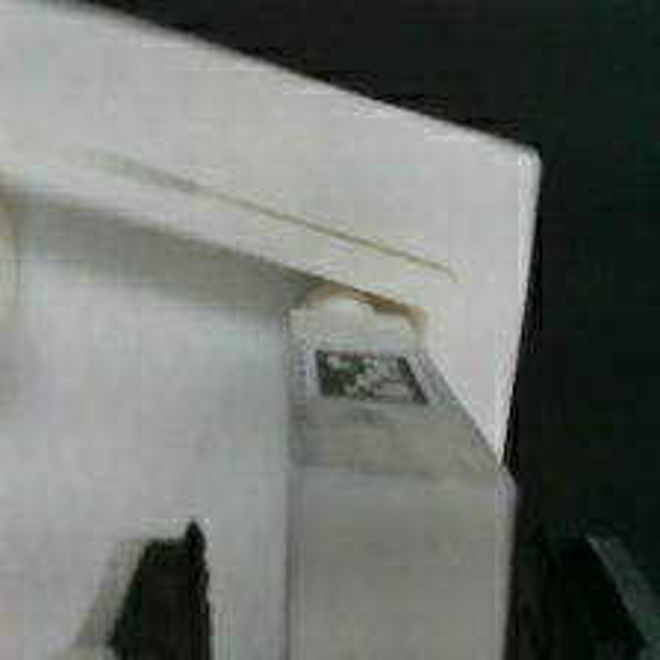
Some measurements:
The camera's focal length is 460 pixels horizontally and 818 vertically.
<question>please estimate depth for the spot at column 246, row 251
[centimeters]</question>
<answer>12.1 centimeters.</answer>
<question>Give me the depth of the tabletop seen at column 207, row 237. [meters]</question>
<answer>0.119 meters.</answer>
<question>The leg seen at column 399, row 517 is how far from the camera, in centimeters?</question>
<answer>6.7 centimeters.</answer>
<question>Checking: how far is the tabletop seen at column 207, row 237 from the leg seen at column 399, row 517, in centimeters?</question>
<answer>7.2 centimeters.</answer>
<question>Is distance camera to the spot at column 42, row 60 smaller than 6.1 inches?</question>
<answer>Yes.</answer>
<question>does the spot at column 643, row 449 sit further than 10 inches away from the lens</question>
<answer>No.</answer>
